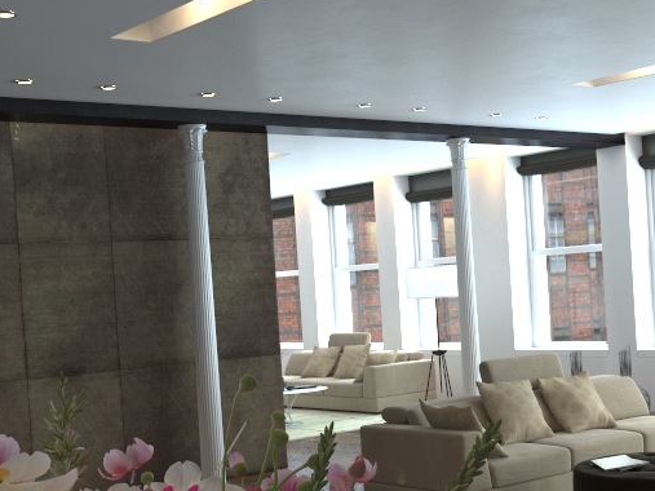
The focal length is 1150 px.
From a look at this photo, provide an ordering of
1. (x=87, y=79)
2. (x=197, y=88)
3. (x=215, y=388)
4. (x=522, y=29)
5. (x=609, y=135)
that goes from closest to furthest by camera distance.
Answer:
1. (x=522, y=29)
2. (x=87, y=79)
3. (x=197, y=88)
4. (x=215, y=388)
5. (x=609, y=135)

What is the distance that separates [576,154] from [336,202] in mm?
4446

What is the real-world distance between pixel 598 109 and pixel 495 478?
4.40 meters

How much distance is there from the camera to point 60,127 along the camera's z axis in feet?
28.9

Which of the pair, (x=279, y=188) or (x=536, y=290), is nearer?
(x=536, y=290)

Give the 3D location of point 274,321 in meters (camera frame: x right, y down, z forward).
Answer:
(-0.46, 0.65, 9.87)

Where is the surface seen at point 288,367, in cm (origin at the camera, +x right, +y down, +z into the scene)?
(-53, 168, 1573)

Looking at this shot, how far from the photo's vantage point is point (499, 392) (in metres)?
7.92

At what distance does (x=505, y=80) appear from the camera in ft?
28.1

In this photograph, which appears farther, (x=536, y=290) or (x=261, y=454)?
(x=536, y=290)

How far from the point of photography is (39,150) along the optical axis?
8687mm

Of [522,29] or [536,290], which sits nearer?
[522,29]

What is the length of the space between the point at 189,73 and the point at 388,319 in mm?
8320

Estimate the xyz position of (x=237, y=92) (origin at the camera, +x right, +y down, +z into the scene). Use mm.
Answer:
(-655, -1109, 8425)

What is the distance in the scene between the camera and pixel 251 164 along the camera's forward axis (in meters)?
9.85

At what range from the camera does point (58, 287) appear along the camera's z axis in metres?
8.70

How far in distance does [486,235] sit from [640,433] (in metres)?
6.09

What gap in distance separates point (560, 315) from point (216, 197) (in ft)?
18.1

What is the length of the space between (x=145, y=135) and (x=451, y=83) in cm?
249

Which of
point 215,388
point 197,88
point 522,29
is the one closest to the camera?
point 522,29

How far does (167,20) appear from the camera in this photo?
21.4 ft

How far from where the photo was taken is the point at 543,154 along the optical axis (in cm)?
1361

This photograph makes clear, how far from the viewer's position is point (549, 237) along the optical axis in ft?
44.8
